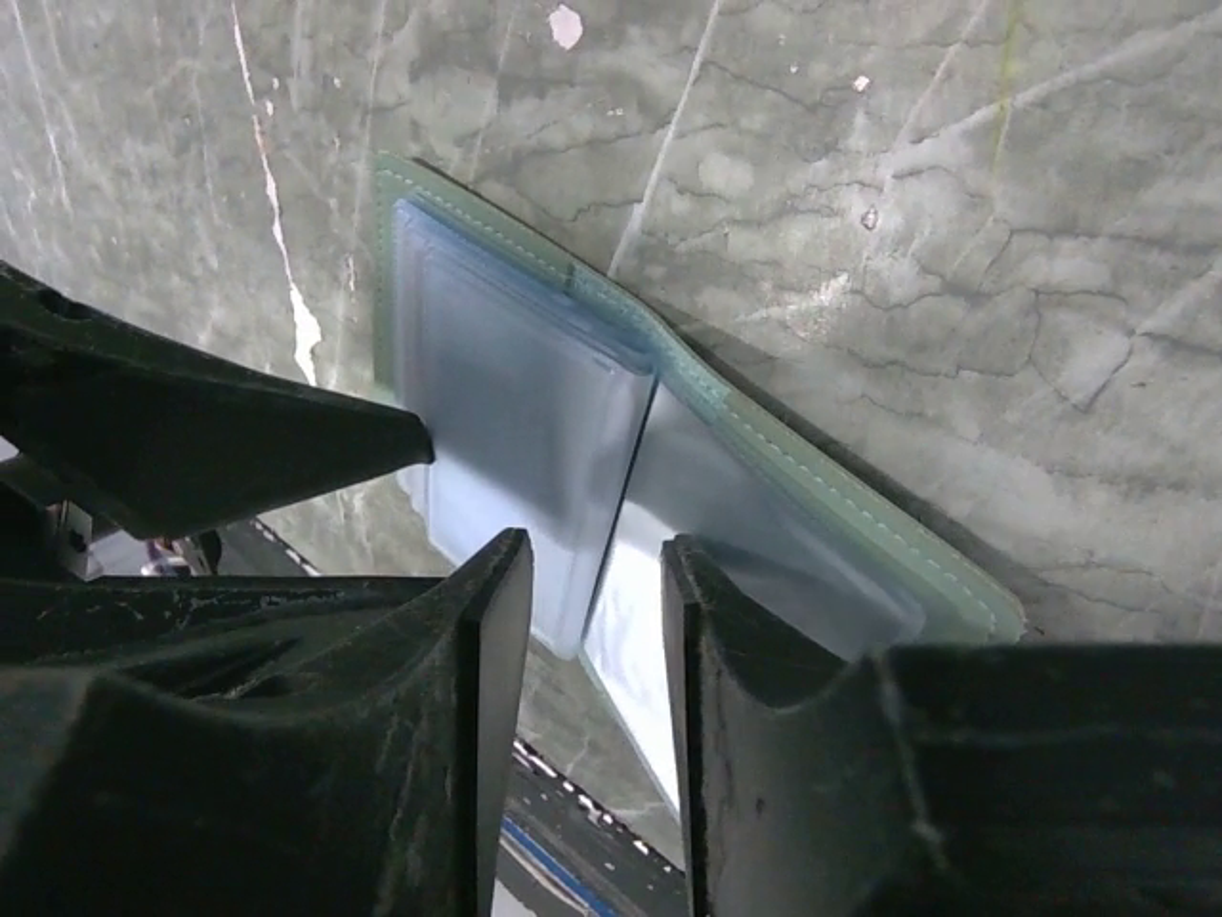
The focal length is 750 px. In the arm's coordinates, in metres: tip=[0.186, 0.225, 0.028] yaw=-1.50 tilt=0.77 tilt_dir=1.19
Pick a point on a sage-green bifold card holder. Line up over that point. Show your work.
Sage-green bifold card holder: at (583, 428)
Going straight down, the gripper lands at: (658, 503)
Offset right in the image ≈ -0.016 m
Offset up in the image ≈ 0.013 m
Image right, in the arm's axes = (cos(yaw), sin(yaw)) = (cos(-1.50), sin(-1.50)) = (0.071, -0.997)
Image up, in the arm's axes = (-sin(yaw), cos(yaw)) = (0.997, 0.071)
Move = offset right × image right + offset up × image up = -0.016 × (0.071, -0.997) + 0.013 × (0.997, 0.071) = (0.012, 0.017) m
New position = tip + move = (0.186, 0.225) + (0.012, 0.017) = (0.198, 0.242) m
Length of the move = √(0.012² + 0.017²) = 0.021 m
Lined up before moving (within 0.02 m)? 0.021 ≥ 0.02, so no
